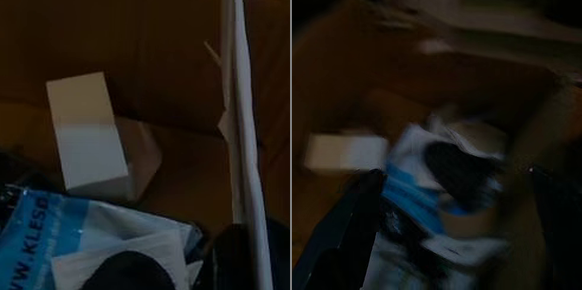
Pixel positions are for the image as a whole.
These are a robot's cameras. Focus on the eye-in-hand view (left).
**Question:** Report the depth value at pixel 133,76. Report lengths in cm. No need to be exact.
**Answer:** 37 cm.

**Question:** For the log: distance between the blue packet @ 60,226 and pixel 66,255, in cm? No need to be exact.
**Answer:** Roughly 2 cm in a straight line.

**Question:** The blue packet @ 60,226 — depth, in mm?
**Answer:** Its depth is about 322 mm.

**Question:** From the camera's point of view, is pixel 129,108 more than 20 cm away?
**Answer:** Yep

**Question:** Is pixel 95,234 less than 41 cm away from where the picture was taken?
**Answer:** Yep

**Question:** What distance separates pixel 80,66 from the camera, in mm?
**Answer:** The camera is 377 mm from pixel 80,66.

